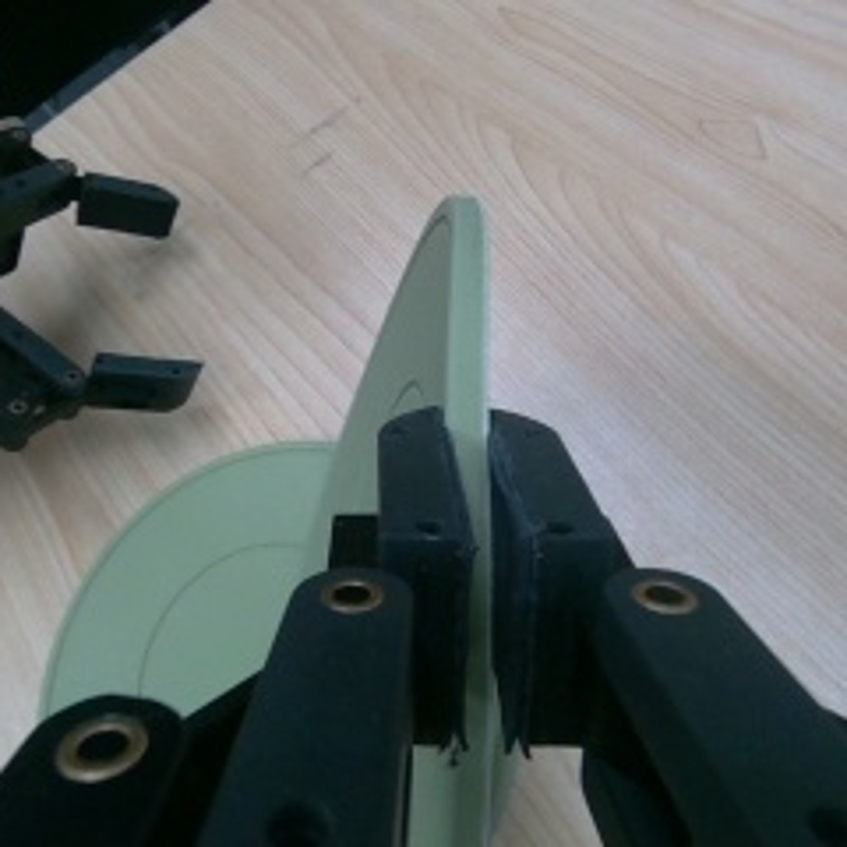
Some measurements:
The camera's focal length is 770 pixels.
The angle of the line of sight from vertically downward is 31°.
